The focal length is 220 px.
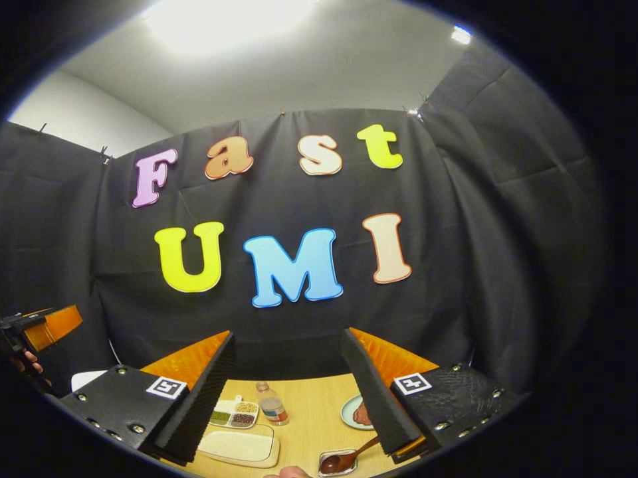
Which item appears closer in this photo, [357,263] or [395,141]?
[357,263]

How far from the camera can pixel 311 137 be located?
0.90 m

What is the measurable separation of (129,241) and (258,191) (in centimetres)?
63.8

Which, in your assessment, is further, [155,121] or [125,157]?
[155,121]

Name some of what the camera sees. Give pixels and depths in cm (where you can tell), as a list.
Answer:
- small clear holder (348, 471)
- small plate (355, 413)
- rice tray (238, 446)
- bottle (272, 405): 35.7 cm
- cooker (88, 380)

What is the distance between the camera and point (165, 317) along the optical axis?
658 mm

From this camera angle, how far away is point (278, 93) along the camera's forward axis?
172.6cm

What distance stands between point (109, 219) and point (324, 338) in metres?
1.10

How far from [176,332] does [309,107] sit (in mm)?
2591

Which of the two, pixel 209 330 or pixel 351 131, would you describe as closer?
pixel 209 330

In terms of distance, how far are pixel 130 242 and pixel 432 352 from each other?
4.674 feet

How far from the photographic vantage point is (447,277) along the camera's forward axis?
76.4 centimetres

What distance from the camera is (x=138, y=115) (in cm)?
130.3

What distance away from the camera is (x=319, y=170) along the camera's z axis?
0.86 metres

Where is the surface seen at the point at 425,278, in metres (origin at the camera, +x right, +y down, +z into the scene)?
(0.442, 0.177, 0.787)

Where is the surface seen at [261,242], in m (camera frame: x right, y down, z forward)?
(-0.213, 0.015, 0.776)

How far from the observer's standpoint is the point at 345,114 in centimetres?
96.6

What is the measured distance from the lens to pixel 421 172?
0.89 meters
